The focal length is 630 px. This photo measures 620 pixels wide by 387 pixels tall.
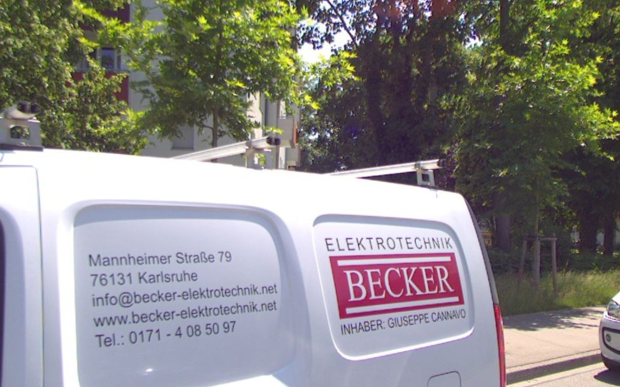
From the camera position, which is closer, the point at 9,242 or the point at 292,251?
the point at 9,242

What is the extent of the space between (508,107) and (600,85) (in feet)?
42.4

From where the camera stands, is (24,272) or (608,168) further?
(608,168)

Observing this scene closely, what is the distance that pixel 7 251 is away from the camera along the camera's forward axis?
1.63 meters

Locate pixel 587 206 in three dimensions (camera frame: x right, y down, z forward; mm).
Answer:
(12543, 622, 28539)

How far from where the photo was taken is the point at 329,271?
2284mm

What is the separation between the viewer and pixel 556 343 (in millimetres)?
8069

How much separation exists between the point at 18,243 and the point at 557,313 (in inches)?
427

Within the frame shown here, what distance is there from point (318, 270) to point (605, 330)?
596cm

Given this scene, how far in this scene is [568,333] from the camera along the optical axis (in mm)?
8972

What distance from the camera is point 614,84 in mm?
24007

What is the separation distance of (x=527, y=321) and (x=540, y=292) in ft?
8.76

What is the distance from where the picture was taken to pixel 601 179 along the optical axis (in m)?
24.4

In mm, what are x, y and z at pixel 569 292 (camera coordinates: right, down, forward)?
(5236, 1933, 12645)

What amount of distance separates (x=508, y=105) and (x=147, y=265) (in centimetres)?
1268

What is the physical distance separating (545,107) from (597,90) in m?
12.6

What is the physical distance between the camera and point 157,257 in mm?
1898

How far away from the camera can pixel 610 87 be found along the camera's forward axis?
24.1 meters

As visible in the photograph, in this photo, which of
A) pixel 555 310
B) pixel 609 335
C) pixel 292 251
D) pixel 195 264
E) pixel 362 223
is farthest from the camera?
pixel 555 310

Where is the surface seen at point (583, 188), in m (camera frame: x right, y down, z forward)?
(10.60, -0.14, 24.55)

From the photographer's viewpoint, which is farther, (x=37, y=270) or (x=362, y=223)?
(x=362, y=223)

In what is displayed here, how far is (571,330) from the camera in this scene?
9.24 m

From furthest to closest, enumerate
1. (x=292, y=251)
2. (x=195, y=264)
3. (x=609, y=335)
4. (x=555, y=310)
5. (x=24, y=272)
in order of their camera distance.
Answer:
(x=555, y=310)
(x=609, y=335)
(x=292, y=251)
(x=195, y=264)
(x=24, y=272)
